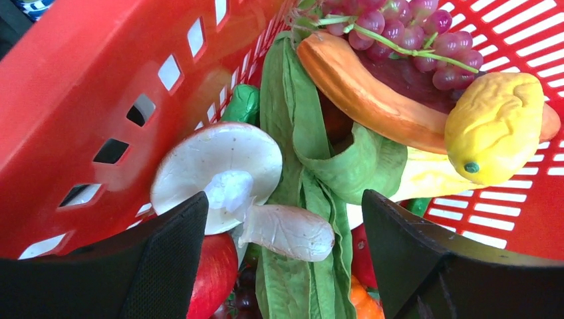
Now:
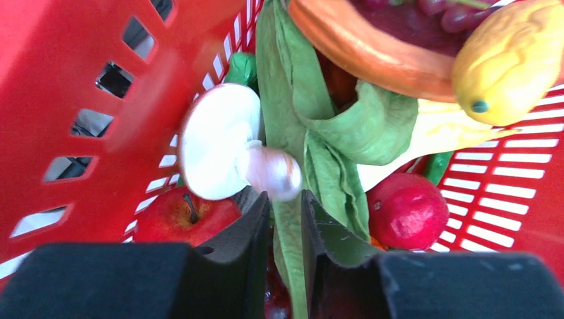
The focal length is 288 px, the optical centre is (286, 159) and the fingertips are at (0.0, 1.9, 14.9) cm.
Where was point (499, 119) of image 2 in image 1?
[487, 180]
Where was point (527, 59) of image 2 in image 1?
[515, 131]
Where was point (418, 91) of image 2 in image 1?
[410, 140]
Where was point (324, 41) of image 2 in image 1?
[329, 85]
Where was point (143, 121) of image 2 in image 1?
[150, 146]
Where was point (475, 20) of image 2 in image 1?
[463, 82]
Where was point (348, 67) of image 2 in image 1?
[348, 111]
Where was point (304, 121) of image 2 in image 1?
[302, 159]
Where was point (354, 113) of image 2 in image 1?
[350, 155]
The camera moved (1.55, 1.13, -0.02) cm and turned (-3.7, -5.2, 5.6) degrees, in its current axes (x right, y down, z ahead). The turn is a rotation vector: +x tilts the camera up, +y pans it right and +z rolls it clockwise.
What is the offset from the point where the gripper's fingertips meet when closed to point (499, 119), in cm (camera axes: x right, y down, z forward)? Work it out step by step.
Match in image 1: (487, 180)
Lens distortion: small
With the camera's turn undone = (487, 180) rotated by (3.7, 5.2, -5.6) degrees = (529, 140)
Disparity in x = 529 − 499 = 30 px
Pixels from centre = 529 − 286 = 243 px
Depth = (focal length × move right − pixels from centre × move ahead) ÷ disparity = (288 × 1.55 − 243 × (-0.02)) ÷ 30 = (446.4 − (-4.86)) ÷ 30 = 451.26 ÷ 30 = 15.0 cm
Right of the camera = (x − centre x) × depth ÷ focal length = (499 − 286) × 15.0 ÷ 288 = 11.1 cm
Down from the camera = (y − centre y) × depth ÷ focal length = (119 − 159) × 15.0 ÷ 288 = -2.1 cm
From the fingertips = (right, down, depth) − fingertips = (11.1, -2.1, 15.0) − (0.0, 1.9, 14.9) = (11.1, -4.0, 0.1) cm
Between the fingers? no
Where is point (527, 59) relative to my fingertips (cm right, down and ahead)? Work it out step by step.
Match in image 1: (515, 131)
Lens distortion: small
With the camera's turn undone = (515, 131) rotated by (3.7, 5.2, -5.6) degrees = (559, 83)
Disparity in x = 559 − 527 = 32 px
Pixels from centre = 559 − 286 = 273 px
Depth = (focal length × move right − pixels from centre × move ahead) ÷ disparity = (288 × 1.55 − 273 × (-0.02)) ÷ 32 = (446.4 − (-5.46)) ÷ 32 = 451.86 ÷ 32 = 14.1 cm
Right of the camera = (x − centre x) × depth ÷ focal length = (527 − 286) × 14.1 ÷ 288 = 11.8 cm
Down from the camera = (y − centre y) × depth ÷ focal length = (59 − 159) × 14.1 ÷ 288 = -4.9 cm
From the fingertips = (right, down, depth) − fingertips = (11.8, -4.9, 14.1) − (0.0, 1.9, 14.9) = (11.8, -6.8, -0.8) cm
Between the fingers? no
